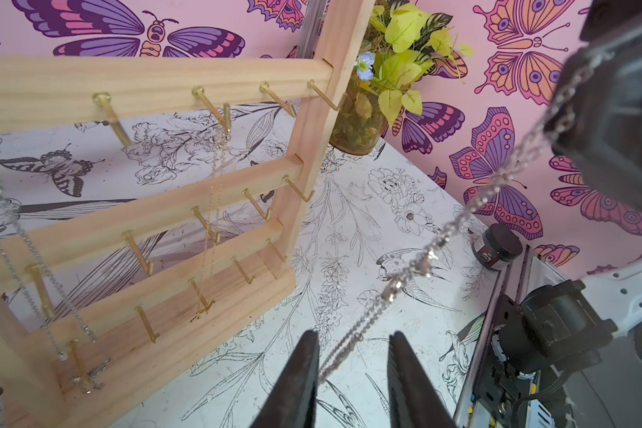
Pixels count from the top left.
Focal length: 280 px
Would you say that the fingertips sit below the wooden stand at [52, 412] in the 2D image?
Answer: no
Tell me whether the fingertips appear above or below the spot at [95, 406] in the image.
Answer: above
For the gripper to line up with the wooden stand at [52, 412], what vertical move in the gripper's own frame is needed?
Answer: 14.3cm down
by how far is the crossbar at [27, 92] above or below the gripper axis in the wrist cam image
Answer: 7.1cm up
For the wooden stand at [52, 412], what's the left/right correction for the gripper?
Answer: 22.4cm left
